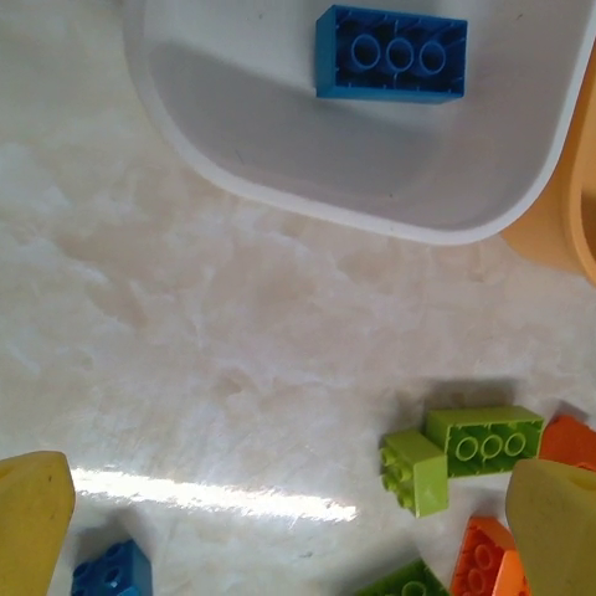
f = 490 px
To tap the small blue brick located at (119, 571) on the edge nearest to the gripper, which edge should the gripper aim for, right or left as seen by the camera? right
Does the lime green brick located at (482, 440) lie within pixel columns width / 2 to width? yes
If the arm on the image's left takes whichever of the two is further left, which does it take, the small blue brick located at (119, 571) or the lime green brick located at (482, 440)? the small blue brick
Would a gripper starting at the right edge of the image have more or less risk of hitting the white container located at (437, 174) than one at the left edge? more
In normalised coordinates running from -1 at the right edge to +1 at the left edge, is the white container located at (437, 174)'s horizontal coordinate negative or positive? negative
